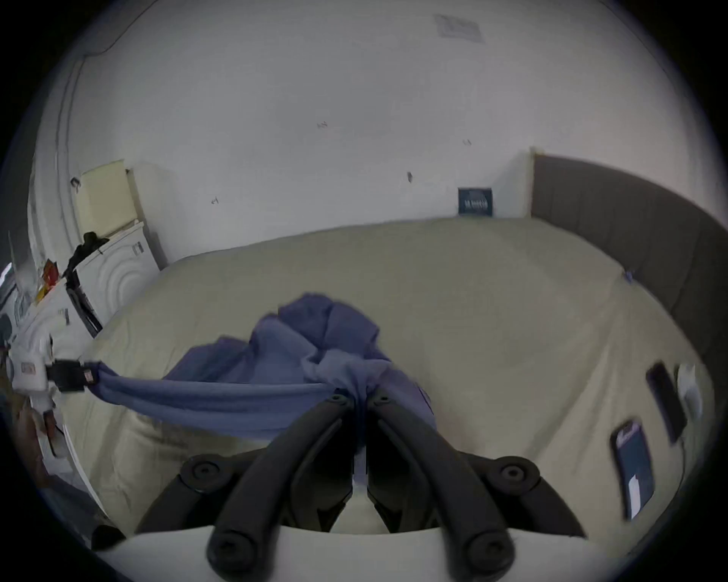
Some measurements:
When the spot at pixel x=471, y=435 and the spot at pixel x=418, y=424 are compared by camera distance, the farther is the spot at pixel x=471, y=435.
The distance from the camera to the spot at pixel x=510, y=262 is 44.6 centimetres.
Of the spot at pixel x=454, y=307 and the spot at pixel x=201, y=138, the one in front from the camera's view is the spot at pixel x=454, y=307.
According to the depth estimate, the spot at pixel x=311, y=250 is 69.9 centimetres from the camera.
